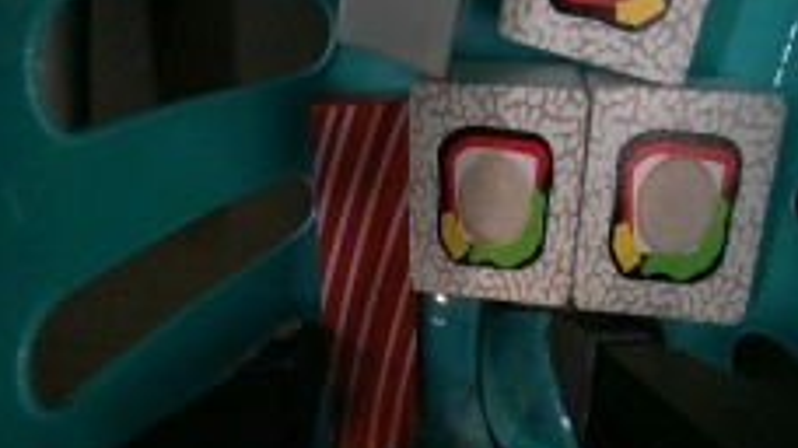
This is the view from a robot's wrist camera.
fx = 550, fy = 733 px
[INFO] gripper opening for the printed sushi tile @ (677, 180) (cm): 3.8
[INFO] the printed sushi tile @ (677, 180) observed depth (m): 0.117
